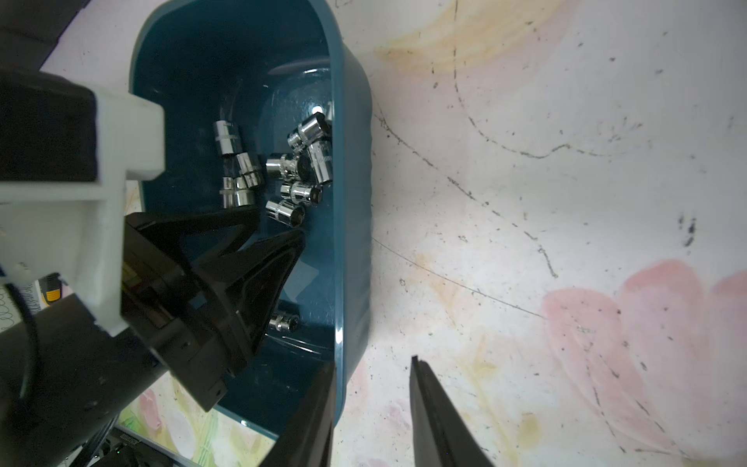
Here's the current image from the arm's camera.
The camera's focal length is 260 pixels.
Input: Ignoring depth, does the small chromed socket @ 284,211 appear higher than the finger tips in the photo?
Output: Yes
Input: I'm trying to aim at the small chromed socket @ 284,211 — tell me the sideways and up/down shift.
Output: Left: 6.6 centimetres, up: 1.0 centimetres
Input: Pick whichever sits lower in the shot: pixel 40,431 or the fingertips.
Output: Pixel 40,431
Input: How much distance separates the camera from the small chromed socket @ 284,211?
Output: ~19.8 centimetres
